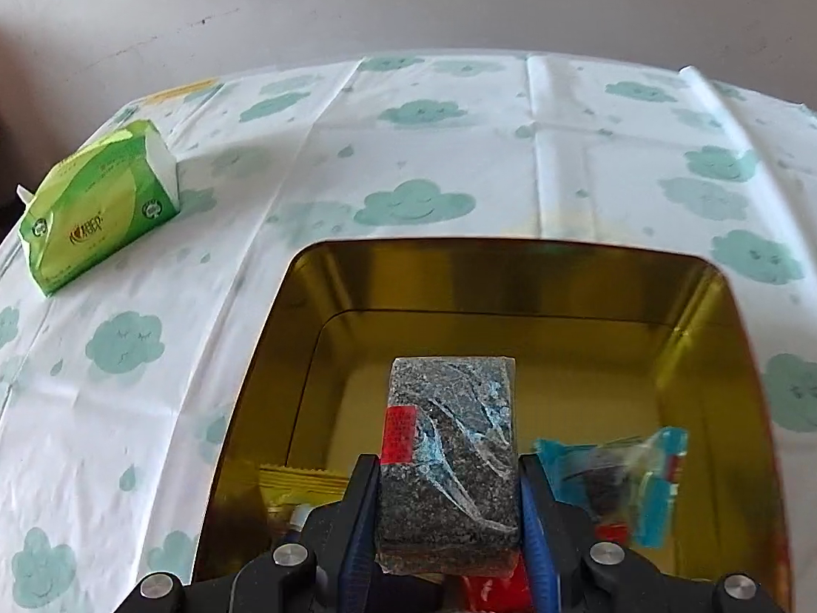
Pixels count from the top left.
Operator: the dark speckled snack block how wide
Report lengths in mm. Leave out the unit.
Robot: 34
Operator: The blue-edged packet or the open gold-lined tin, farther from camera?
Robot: open gold-lined tin
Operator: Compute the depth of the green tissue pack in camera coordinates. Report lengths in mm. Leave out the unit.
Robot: 238
